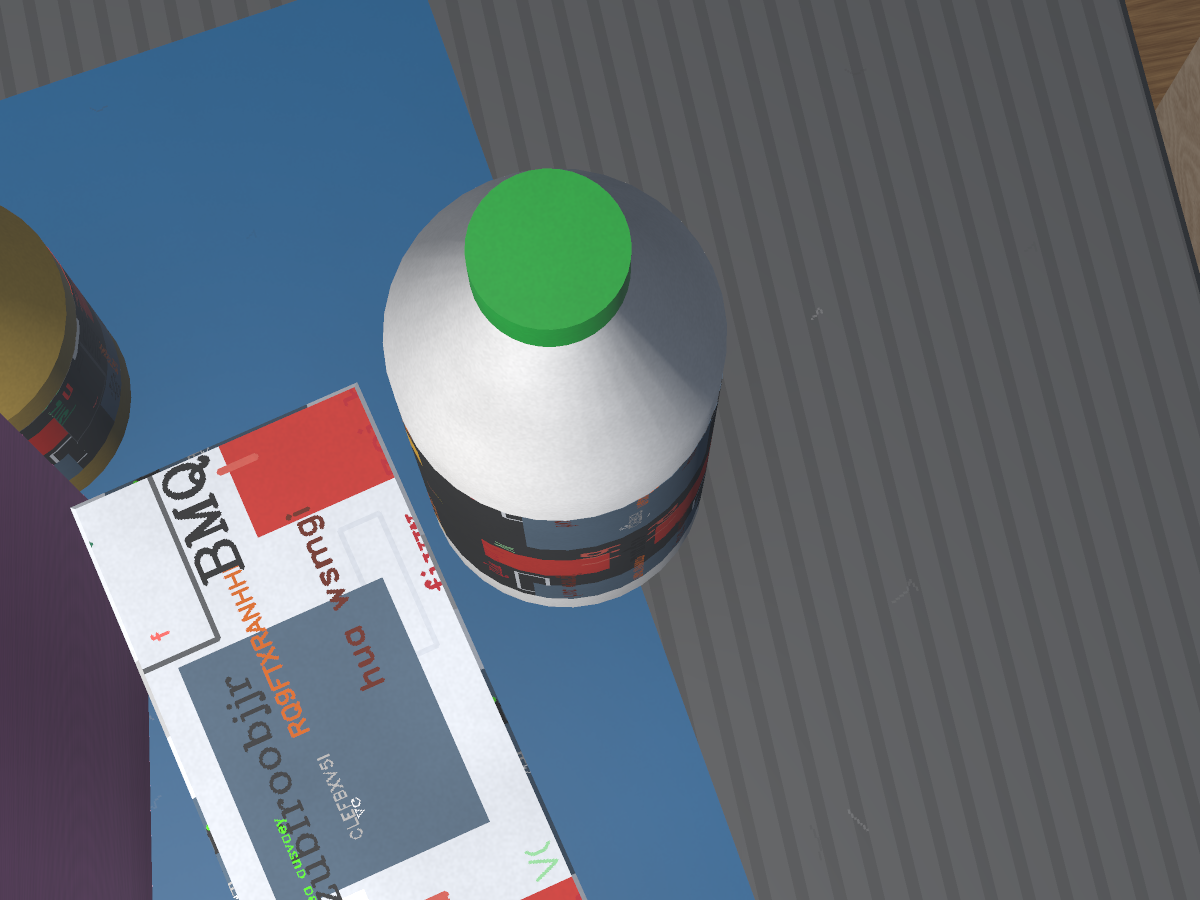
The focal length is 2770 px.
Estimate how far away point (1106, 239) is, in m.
0.711
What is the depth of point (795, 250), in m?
0.711
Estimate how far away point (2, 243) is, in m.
0.611
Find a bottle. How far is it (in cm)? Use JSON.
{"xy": [558, 380], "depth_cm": 52.2}
